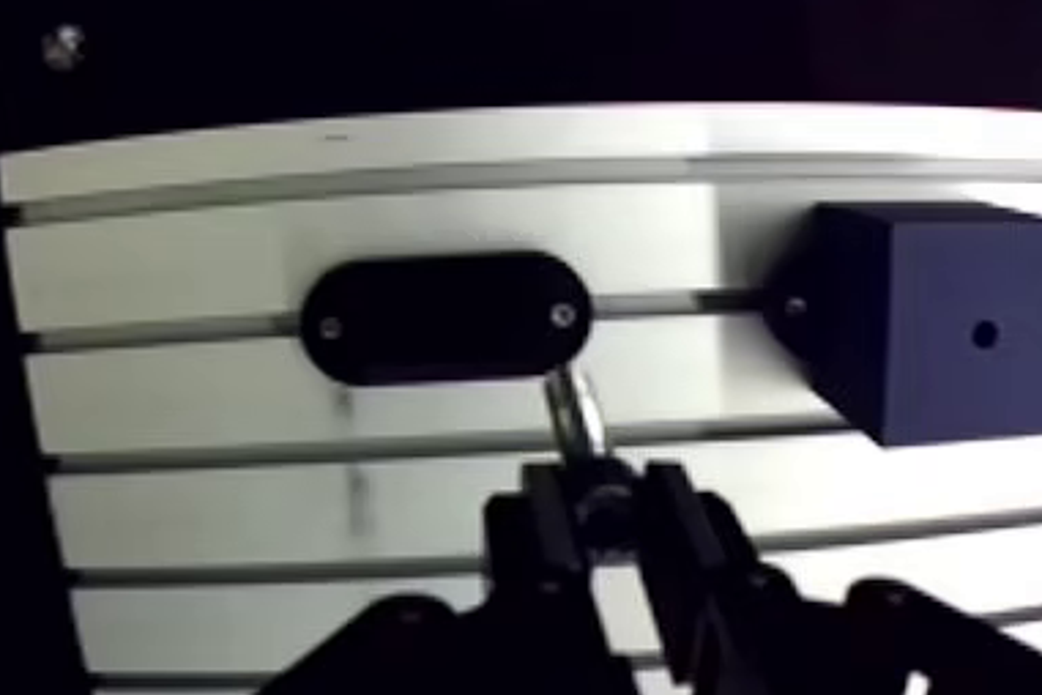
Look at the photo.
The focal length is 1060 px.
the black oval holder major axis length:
10.6cm.
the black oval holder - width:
4.4cm.
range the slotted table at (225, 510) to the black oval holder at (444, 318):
11.6cm.
